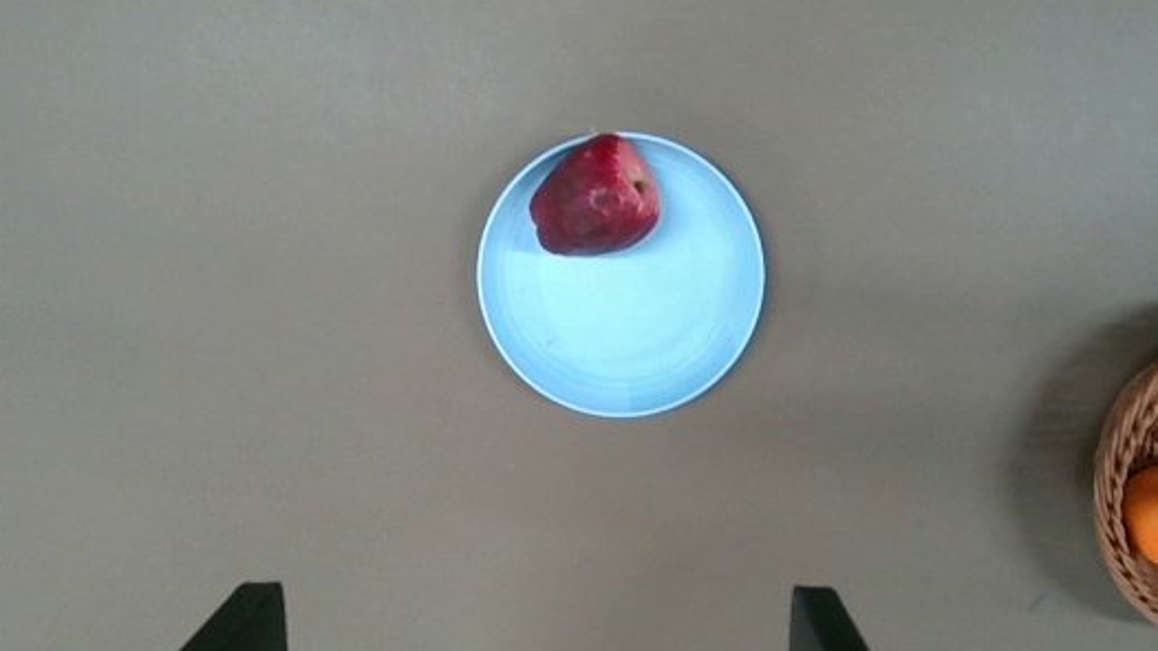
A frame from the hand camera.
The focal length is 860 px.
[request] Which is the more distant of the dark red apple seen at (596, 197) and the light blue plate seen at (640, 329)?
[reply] the light blue plate
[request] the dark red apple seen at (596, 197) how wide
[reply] about 8.2 centimetres
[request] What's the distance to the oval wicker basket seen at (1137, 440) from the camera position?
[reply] about 55.0 centimetres
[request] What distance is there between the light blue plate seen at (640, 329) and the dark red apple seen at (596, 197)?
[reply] about 12.5 centimetres
